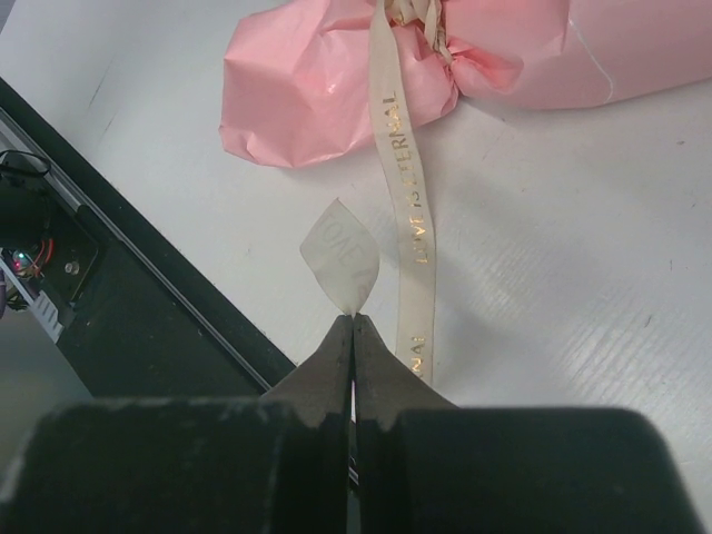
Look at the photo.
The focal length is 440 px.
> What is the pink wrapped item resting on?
A white surface
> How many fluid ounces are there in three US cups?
Three US cups is 24 US fluid ounces.
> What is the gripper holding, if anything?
The gripper is pinching a pale, pointed end of ribbon between its fingertips.
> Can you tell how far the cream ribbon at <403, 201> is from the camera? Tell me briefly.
0.301m.
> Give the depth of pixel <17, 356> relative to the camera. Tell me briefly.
That's 0.465m.
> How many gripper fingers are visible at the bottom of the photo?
Two fingers
